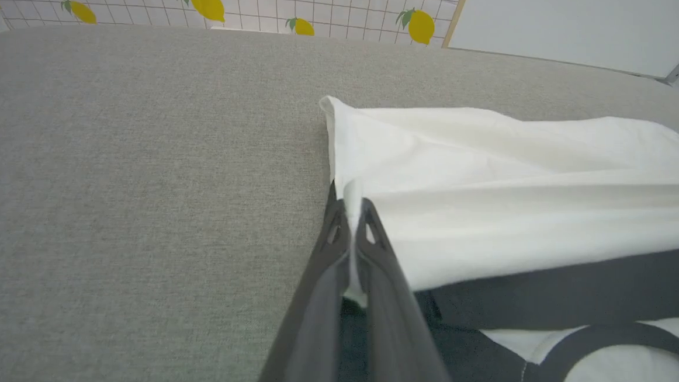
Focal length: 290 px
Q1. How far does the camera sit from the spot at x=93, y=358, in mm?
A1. roughly 126 millimetres

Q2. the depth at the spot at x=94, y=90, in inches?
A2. roughly 9.4 inches

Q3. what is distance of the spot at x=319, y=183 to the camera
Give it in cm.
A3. roughly 20.0 centimetres

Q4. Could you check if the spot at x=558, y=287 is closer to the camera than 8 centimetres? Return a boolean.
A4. false

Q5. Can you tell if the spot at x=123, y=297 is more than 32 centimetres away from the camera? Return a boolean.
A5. false

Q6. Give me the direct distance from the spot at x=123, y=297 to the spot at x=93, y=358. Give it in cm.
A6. roughly 2.8 centimetres

